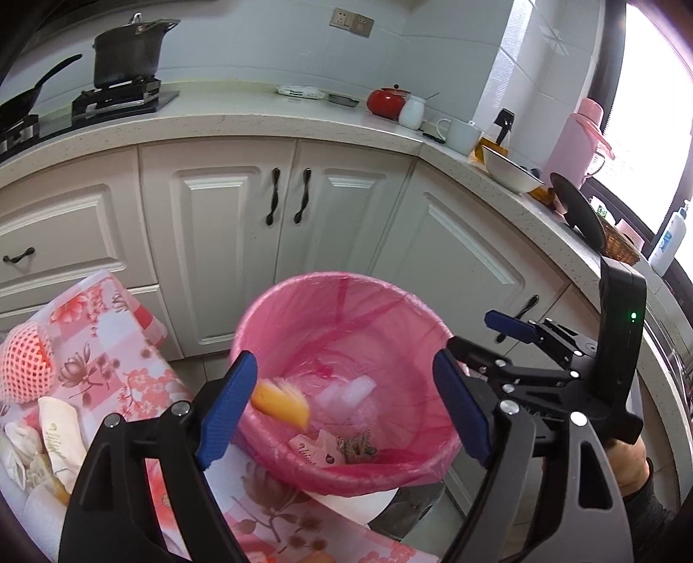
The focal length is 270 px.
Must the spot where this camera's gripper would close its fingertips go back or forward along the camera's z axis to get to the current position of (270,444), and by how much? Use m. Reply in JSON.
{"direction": "forward", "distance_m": 0.026}

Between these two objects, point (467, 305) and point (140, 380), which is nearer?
point (140, 380)

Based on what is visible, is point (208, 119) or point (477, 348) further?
point (208, 119)

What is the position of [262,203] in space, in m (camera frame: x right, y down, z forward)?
(-0.166, -0.165, 0.504)

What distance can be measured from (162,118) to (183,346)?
2.092 ft

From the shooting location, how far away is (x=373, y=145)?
1.590ft

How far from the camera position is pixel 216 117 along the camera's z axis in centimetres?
31.6

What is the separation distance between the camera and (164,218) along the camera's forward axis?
0.413 metres

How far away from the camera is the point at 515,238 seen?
1.339ft

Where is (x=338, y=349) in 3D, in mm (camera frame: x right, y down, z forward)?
(-11, 99, 401)

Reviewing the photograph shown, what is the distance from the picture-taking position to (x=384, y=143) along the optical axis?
19.25 inches

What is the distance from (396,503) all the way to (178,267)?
78.7cm

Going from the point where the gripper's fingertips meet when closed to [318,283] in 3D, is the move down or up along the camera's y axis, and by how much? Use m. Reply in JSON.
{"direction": "up", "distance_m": 0.037}

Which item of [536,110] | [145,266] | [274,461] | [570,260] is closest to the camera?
[274,461]

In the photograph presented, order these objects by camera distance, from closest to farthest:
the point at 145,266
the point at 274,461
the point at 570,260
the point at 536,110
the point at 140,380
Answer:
the point at 274,461, the point at 140,380, the point at 570,260, the point at 145,266, the point at 536,110

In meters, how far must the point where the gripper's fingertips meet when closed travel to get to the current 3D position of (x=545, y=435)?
0.099

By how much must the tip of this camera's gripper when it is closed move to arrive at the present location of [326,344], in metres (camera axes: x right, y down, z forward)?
(-0.028, 0.055, 0.262)

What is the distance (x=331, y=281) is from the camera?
31.6cm

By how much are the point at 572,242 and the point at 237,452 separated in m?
0.559

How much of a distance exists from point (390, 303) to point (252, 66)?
0.937 m

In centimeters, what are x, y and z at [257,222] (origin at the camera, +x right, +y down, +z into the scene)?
(-18.5, -13.2, 53.0)

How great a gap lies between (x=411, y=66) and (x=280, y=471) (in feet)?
3.898

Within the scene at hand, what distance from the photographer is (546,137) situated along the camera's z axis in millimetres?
640

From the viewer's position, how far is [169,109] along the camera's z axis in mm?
321

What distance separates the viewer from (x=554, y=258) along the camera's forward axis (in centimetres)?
32.4

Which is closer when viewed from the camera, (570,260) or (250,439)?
(250,439)

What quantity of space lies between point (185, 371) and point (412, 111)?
1.121 m
